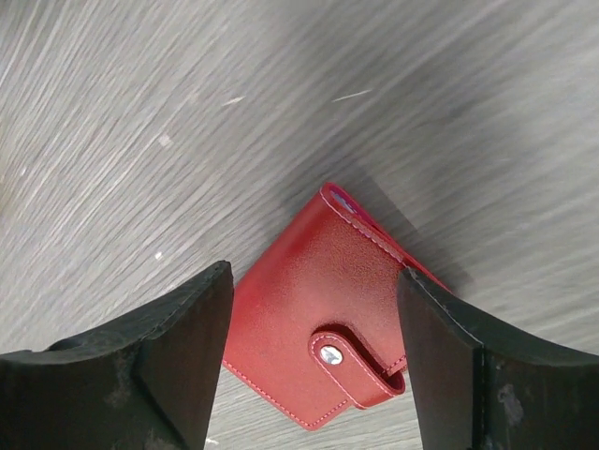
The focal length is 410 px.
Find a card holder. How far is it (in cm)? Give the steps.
Pixel: (315, 353)
Opposite edges: (260, 257), (404, 383)
Apparent size = sqrt((404 - 260)^2 + (383 - 257)^2) = 191 px
Real size: about 8.0 cm
Distance from the camera = focal length * real size / apparent size = 410 * 8.0 / 191 = 17.2 cm
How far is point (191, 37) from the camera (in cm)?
15.3
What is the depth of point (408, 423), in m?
0.20
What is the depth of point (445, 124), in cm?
13.4
